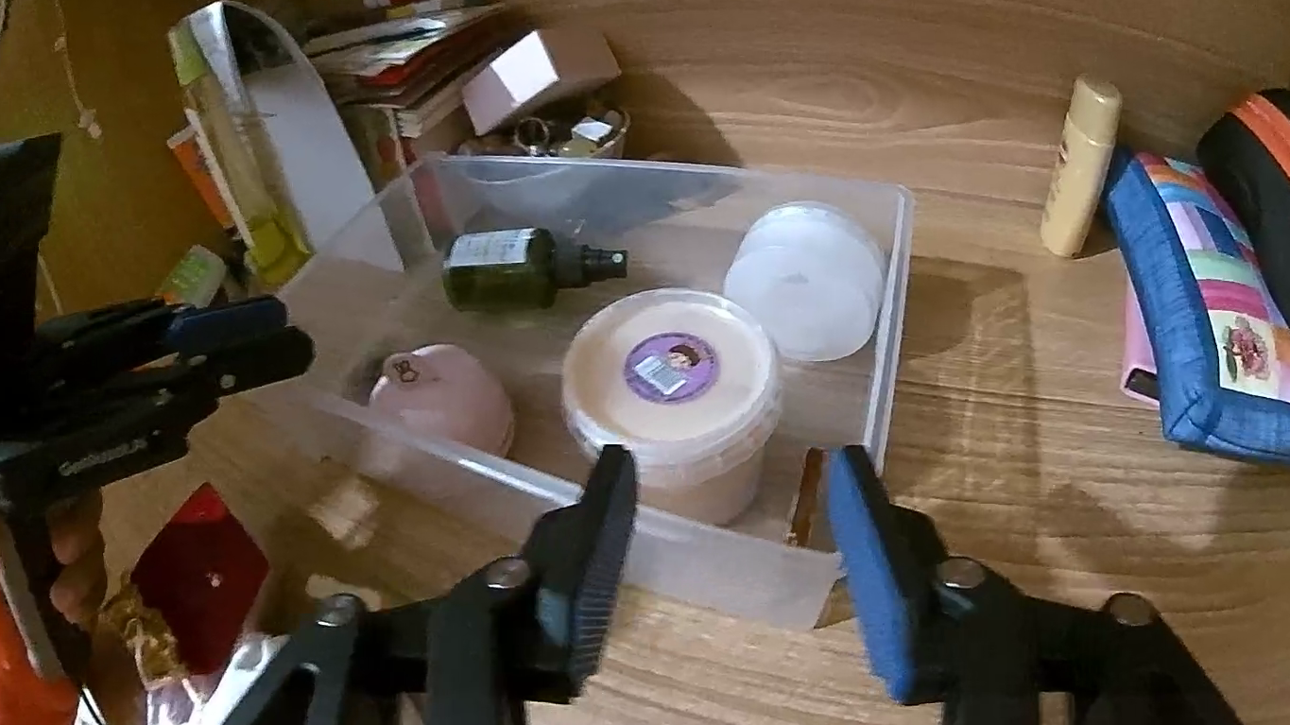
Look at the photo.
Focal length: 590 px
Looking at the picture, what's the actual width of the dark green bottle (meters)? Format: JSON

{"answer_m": 0.039}

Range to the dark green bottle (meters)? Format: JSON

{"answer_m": 0.267}

